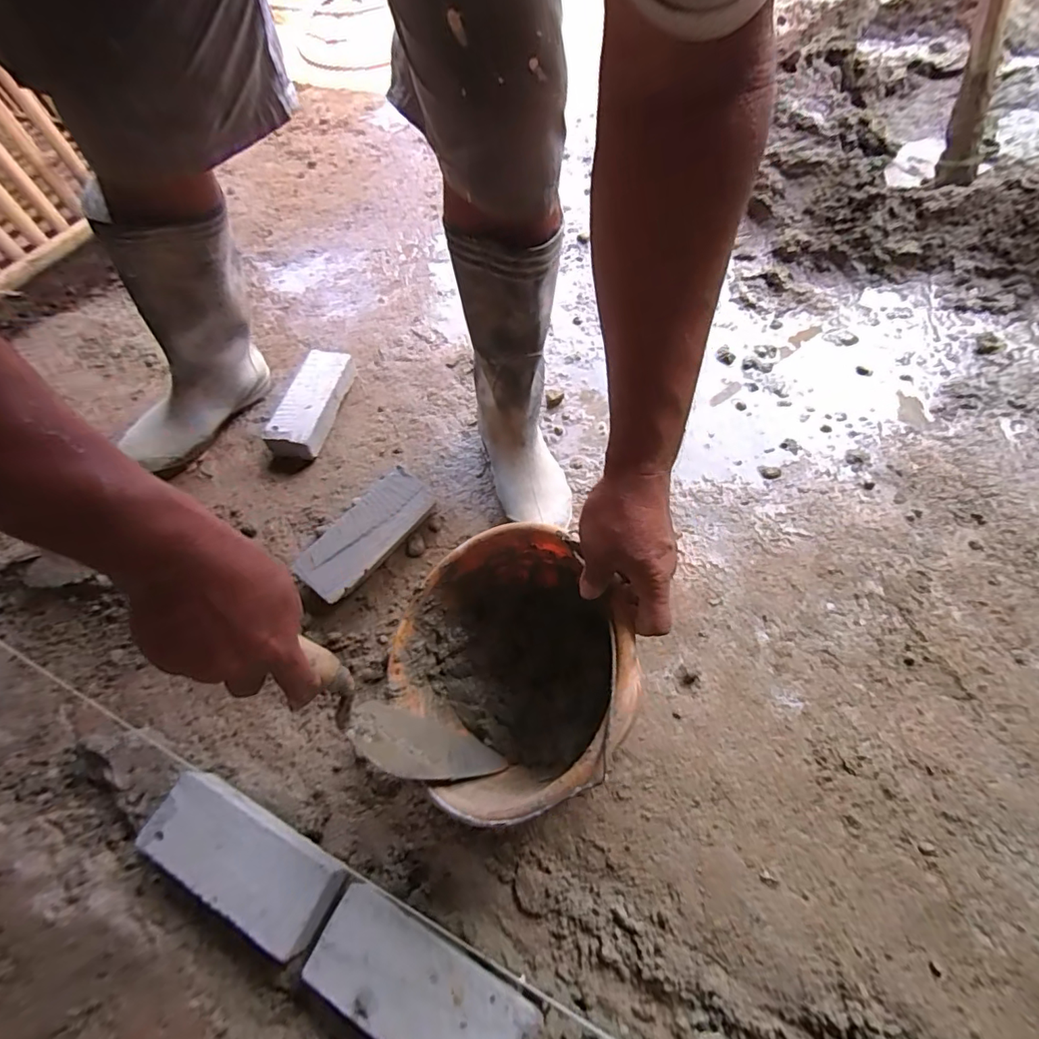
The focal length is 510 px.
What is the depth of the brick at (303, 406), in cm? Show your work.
Edge pixels: (335, 352), (281, 458)
Actual span: about 19.6 cm
Span in pixels = sqrt((335 - 281)^2 + (458 - 352)^2) = 119 px
Distance = focal length * actual span / span in pixels = 510 * 19.6 / 119 = 84.0 cm
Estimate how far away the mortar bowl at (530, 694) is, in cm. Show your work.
Edge pixels: (512, 523), (512, 825)
Actual span: about 29.2 cm
Span in pixels = 825 - 523 = 302 px
Distance = focal length * actual span / span in pixels = 510 * 29.2 / 302 = 49.3 cm
